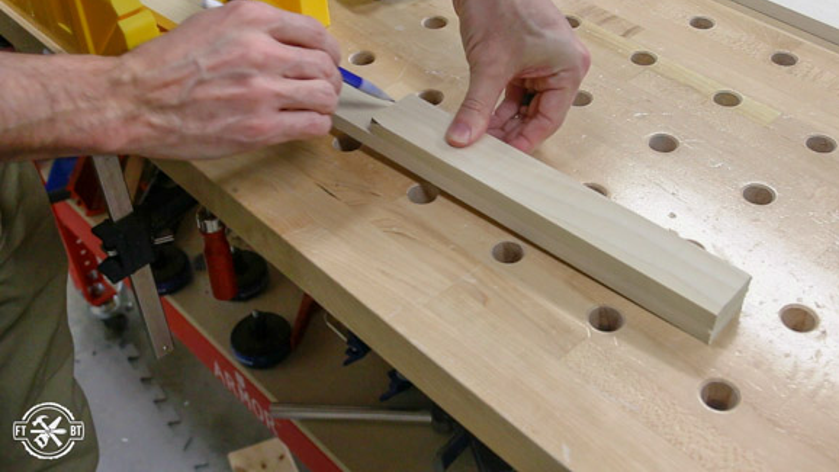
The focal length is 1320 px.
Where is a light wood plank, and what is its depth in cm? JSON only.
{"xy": [566, 220], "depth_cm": 75.7}
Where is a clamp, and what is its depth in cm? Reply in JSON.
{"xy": [131, 253], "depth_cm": 93.5}
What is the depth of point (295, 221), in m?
0.790
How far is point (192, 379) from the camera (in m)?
1.350
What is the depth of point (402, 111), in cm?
82.5
